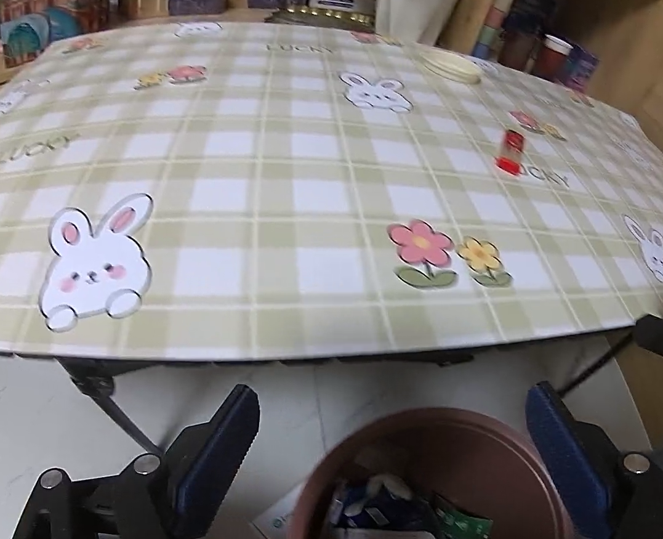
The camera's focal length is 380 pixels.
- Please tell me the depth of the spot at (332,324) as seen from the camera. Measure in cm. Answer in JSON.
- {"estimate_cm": 18.4}
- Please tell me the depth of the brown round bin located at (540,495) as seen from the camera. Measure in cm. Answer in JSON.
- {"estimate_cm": 28.1}
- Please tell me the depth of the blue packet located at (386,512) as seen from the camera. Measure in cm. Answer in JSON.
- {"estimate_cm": 38.0}
